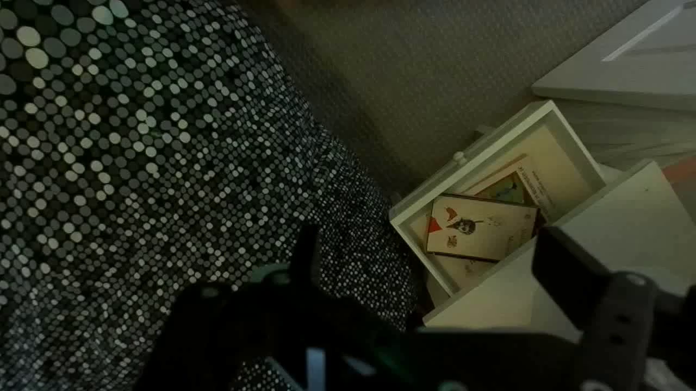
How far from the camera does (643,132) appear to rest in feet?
2.501

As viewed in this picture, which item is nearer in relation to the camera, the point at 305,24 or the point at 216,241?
the point at 216,241

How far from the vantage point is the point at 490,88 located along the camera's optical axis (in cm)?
112.9

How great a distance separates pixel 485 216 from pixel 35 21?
631mm

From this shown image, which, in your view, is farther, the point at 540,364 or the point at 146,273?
the point at 146,273

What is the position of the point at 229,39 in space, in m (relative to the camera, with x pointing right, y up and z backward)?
(-0.171, 0.226, -0.572)

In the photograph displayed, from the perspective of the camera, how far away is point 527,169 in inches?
24.25

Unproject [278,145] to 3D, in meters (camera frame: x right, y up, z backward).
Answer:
(-0.103, 0.076, -0.579)

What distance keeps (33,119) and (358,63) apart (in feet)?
2.646

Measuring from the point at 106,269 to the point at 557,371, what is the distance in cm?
56.5

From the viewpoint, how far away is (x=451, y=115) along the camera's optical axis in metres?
1.153

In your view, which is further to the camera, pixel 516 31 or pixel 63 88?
pixel 516 31

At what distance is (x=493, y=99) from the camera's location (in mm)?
1139

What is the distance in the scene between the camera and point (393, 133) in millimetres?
1169

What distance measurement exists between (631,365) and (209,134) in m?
0.525

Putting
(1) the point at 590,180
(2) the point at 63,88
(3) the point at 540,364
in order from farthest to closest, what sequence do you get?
(1) the point at 590,180 → (2) the point at 63,88 → (3) the point at 540,364

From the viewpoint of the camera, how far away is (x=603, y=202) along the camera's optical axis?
0.516 meters

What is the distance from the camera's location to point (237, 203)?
54.3 centimetres

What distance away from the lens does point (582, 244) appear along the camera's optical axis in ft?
1.739

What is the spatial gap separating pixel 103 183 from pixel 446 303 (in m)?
0.475

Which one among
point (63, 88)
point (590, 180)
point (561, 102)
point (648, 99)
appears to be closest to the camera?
point (63, 88)

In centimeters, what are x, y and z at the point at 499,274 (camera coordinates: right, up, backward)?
(20.5, -10.6, -54.5)

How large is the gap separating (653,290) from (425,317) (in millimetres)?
485
